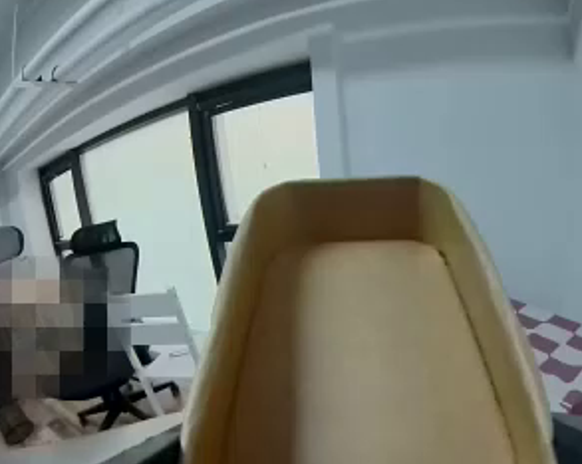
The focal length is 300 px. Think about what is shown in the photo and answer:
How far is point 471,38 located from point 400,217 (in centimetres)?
119.6

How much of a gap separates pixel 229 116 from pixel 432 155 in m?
1.228

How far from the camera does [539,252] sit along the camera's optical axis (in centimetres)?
90.8

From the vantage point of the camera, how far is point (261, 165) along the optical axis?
1.769 metres

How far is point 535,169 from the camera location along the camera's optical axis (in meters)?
0.870

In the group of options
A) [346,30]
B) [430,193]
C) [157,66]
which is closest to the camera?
[430,193]

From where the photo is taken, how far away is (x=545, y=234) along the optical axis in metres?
0.887

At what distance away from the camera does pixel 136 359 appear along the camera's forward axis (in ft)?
4.059

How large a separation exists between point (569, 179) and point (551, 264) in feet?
1.150

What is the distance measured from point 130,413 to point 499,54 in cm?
242.0

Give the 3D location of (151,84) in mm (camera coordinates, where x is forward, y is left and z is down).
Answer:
(1665, 814, -837)

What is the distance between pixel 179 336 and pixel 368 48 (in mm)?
1340

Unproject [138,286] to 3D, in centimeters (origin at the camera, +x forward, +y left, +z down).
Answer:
(264.5, 137.5, 45.3)

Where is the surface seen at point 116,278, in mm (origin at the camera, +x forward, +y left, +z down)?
(1714, 1027, 246)

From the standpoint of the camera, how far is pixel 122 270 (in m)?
1.723

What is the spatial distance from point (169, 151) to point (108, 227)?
653 mm

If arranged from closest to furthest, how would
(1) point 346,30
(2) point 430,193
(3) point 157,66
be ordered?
(2) point 430,193 → (1) point 346,30 → (3) point 157,66

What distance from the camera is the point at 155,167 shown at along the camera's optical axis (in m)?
2.193

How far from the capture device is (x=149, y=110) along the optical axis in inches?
78.79

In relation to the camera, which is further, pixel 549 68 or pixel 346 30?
pixel 346 30

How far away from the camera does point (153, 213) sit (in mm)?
2300

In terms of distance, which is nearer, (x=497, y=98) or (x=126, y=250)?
(x=497, y=98)
